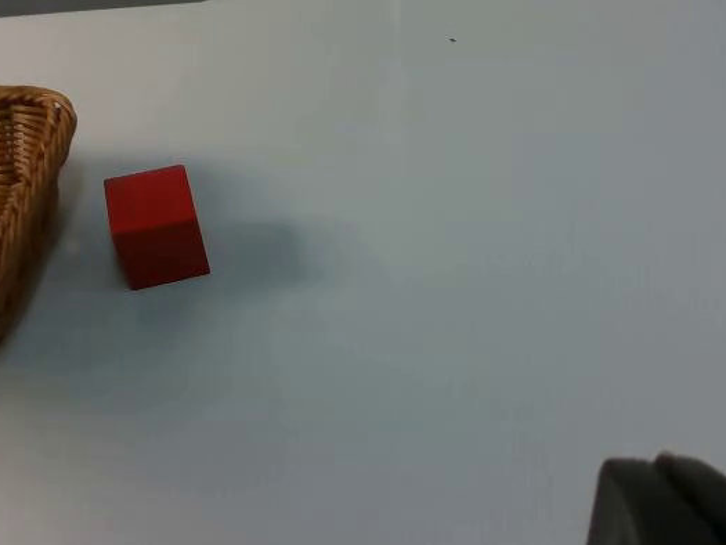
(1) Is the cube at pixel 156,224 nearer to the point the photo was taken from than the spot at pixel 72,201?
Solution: yes
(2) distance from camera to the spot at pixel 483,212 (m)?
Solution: 0.545 metres
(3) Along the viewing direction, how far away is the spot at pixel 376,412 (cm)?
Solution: 44.0 centimetres
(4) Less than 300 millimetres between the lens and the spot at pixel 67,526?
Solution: no
